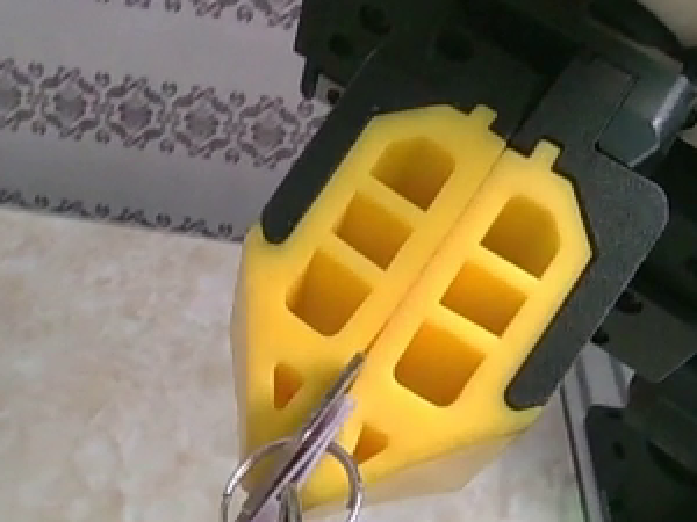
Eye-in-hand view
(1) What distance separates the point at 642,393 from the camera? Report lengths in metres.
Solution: 0.508
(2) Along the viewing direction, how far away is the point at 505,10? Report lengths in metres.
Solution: 0.153
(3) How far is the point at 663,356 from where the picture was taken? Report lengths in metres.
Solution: 0.188
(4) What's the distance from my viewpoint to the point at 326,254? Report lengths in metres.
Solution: 0.139
